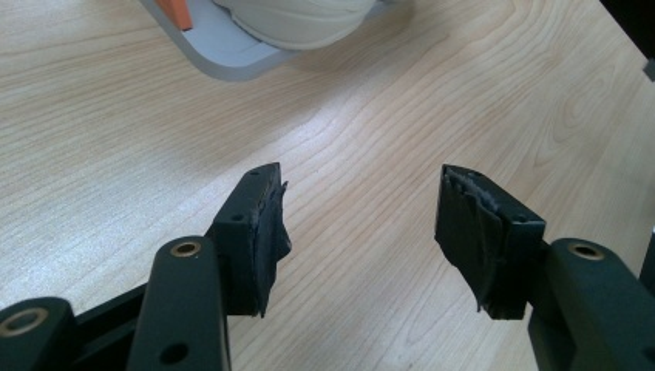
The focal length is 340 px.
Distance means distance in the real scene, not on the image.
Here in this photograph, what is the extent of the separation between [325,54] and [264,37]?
0.159 feet

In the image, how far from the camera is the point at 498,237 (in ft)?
0.240

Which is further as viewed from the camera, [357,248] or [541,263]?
[357,248]

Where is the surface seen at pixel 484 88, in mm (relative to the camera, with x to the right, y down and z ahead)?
(130, -80, 276)

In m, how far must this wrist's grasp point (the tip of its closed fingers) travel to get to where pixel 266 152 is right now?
0.080

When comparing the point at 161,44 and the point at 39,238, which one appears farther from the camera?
the point at 161,44

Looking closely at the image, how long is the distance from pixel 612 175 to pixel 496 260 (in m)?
0.335

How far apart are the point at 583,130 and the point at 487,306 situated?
0.330 meters

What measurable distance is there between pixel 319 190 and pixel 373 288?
59mm

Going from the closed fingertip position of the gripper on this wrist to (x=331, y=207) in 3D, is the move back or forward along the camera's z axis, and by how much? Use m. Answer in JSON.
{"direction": "forward", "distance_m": 0.070}

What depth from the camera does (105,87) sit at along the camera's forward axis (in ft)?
0.510

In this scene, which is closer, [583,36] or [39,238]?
[39,238]

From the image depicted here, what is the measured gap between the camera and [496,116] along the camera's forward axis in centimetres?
27.1

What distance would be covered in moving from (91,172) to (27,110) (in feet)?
0.120

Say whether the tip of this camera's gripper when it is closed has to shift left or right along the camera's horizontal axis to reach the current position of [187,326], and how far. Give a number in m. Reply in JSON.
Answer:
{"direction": "left", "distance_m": 0.032}

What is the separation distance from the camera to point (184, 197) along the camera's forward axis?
0.502ft

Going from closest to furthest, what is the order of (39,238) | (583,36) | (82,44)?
(39,238)
(82,44)
(583,36)

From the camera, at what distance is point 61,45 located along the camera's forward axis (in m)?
0.154

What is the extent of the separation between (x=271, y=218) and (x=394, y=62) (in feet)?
0.628

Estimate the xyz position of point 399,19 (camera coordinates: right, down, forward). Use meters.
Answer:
(0.056, -0.131, 0.263)

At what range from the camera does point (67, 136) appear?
142 millimetres

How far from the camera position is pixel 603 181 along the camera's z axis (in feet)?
0.996

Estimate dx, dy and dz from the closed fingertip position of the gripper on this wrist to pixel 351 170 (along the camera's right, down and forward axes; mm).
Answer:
(4, -11, 84)

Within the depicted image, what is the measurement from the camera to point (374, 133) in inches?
8.34

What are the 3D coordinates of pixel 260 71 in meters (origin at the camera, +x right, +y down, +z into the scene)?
(-0.038, -0.064, 0.189)

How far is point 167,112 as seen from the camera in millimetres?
163

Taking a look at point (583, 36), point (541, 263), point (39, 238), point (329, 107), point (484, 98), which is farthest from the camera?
point (583, 36)
